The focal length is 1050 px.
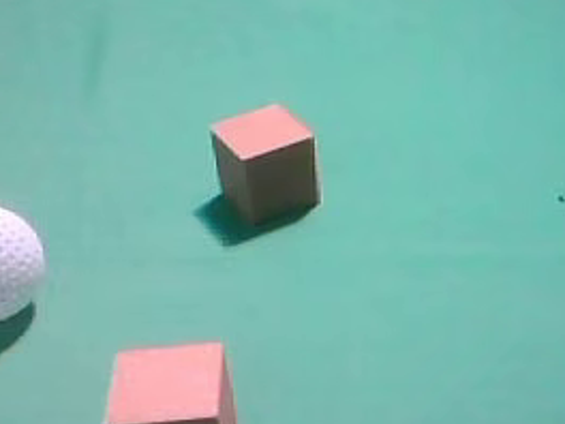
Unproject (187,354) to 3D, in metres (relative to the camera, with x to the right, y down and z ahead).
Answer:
(-0.027, 0.041, 0.305)

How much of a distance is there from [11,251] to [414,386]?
14.0 centimetres

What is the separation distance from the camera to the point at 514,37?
0.522 m

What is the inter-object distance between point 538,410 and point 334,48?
0.269 meters

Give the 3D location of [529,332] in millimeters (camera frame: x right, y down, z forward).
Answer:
(82, 40, 341)

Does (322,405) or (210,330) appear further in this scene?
(210,330)

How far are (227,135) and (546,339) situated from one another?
14.9 centimetres

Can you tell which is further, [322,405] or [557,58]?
[557,58]

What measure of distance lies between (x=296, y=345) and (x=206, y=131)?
15.4 cm

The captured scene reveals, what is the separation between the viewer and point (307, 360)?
34.4 centimetres

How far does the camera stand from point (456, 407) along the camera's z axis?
0.317 metres

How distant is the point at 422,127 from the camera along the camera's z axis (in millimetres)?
460

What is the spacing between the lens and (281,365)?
0.344 meters

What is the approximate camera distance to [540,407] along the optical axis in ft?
1.023

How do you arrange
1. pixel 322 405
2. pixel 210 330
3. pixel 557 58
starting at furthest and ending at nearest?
pixel 557 58 > pixel 210 330 > pixel 322 405

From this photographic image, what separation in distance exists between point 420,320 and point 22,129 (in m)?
0.225

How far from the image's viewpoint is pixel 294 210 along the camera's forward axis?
1.369 feet

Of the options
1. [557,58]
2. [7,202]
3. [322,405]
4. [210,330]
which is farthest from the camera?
[557,58]

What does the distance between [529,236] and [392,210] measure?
0.182 ft

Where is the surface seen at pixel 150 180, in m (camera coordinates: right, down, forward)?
(-0.054, -0.013, 0.446)

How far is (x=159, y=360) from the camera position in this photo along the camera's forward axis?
1.001 ft

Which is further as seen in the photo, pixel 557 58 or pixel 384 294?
pixel 557 58

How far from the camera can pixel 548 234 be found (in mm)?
386
